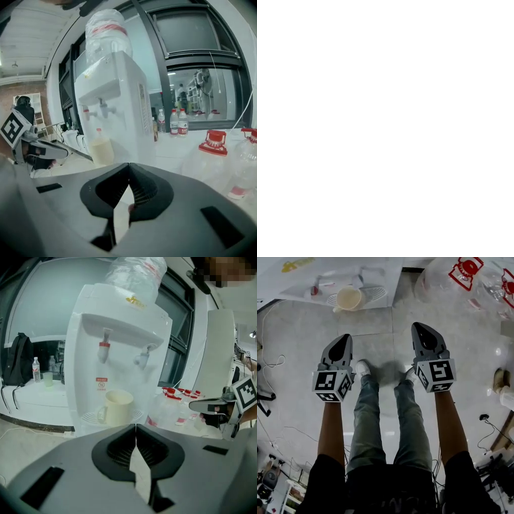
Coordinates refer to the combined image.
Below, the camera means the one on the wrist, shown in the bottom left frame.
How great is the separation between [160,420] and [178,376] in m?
0.995

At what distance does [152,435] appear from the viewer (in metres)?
0.070

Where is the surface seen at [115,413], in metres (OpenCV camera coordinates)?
(-0.034, 0.070, 0.184)

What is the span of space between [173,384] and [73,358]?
1.424m

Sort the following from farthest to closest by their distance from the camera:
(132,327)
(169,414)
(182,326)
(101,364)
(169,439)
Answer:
(182,326), (169,414), (101,364), (132,327), (169,439)

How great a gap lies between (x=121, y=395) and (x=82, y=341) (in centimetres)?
18.6

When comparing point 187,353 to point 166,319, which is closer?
point 166,319

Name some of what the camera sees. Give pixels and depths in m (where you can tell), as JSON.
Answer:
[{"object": "white water dispenser", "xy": [116, 348]}, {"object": "cream mug", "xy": [116, 407], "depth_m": 0.178}]

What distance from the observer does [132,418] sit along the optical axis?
25.9 centimetres

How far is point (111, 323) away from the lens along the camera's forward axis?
0.154m

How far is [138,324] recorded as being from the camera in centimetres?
16.7

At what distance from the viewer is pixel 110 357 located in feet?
0.694

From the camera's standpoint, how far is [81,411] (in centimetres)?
21.5

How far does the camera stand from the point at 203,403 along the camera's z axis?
141 millimetres

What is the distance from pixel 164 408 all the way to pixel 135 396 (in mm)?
332

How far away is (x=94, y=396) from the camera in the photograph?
0.766 ft

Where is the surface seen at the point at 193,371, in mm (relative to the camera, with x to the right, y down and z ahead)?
(976, -222, 905)

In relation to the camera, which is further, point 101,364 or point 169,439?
point 101,364
